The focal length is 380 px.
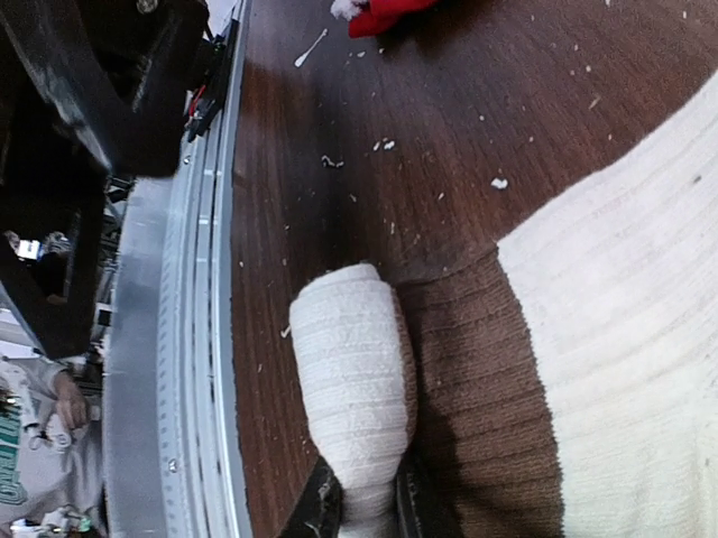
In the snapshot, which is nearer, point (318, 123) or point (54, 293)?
point (54, 293)

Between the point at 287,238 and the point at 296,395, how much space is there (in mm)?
69

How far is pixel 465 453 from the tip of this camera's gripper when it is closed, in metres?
0.026

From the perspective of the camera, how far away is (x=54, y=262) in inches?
3.86

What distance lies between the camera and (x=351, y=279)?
8.9 cm

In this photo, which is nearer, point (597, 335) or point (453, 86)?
point (597, 335)

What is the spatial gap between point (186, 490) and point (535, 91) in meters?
0.270

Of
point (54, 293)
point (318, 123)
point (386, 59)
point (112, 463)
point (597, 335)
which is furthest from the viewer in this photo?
point (112, 463)

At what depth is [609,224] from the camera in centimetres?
7.2

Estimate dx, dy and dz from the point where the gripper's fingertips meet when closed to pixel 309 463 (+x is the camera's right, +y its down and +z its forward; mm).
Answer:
(-22, 17, 33)

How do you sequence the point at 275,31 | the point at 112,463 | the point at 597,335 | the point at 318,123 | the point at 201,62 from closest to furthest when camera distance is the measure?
the point at 597,335 < the point at 318,123 < the point at 275,31 < the point at 201,62 < the point at 112,463

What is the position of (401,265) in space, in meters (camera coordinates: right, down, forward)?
(0.011, 0.000, 0.116)

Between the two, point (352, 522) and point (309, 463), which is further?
point (309, 463)

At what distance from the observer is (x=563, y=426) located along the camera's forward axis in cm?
7.0

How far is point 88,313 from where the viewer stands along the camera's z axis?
92 mm

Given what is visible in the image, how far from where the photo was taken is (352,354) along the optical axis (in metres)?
0.082

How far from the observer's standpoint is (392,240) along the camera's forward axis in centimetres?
12.1

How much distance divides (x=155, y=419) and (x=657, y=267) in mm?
337

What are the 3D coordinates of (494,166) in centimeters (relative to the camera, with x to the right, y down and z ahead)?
(3.6, -2.7, 9.8)

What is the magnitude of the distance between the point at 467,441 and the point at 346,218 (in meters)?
0.088

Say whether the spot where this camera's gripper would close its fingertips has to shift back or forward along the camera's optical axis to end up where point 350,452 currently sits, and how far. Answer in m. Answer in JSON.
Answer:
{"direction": "back", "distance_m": 0.018}

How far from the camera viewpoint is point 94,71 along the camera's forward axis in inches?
2.12

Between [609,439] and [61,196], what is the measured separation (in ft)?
0.593

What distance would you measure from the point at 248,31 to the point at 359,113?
28.6cm

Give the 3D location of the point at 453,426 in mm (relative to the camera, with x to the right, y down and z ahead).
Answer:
(23, 41, 90)

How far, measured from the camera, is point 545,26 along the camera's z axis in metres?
0.092

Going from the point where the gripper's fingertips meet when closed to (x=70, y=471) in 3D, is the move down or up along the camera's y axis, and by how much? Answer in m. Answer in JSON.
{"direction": "down", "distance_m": 0.447}
